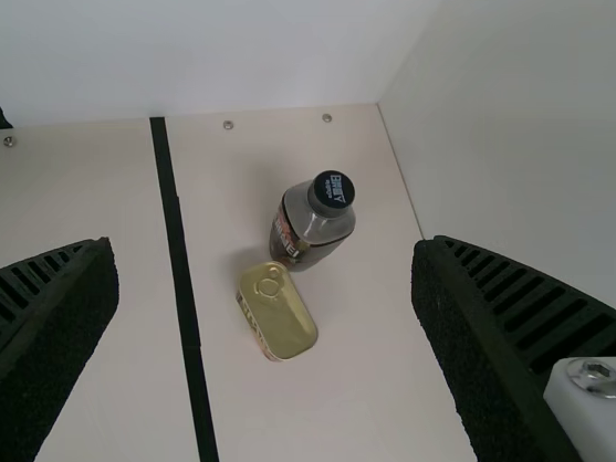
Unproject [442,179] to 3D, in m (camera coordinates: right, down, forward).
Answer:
(0.164, -0.063, 0.532)

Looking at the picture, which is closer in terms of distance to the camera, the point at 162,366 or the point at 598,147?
the point at 598,147

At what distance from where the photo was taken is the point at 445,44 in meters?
0.487

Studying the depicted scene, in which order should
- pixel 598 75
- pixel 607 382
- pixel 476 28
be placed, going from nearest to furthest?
pixel 607 382 → pixel 598 75 → pixel 476 28

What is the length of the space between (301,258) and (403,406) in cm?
21.1

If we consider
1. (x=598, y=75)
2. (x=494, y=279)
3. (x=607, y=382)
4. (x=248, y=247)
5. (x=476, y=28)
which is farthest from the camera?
(x=248, y=247)

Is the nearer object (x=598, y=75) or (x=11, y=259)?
(x=598, y=75)

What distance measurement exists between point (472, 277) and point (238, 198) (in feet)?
1.506

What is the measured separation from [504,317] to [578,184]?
0.347 metres

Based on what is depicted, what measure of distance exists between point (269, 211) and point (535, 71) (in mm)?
316

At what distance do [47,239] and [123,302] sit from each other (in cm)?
11.0

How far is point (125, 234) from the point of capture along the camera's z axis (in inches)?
19.05

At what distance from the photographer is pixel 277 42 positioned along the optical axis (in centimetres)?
47.7

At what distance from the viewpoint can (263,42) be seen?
0.472 metres

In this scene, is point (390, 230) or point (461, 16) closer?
point (461, 16)

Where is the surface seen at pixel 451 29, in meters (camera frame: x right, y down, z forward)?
(0.158, -0.221, 0.473)

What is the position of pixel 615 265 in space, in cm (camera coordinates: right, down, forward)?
(24.5, 2.8, 35.0)

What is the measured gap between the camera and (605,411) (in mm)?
58

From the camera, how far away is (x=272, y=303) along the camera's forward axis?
45.2 centimetres

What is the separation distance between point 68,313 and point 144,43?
41.9 cm

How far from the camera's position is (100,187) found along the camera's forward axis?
0.496 meters

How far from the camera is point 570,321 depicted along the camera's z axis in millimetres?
78

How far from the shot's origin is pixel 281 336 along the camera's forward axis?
442 mm
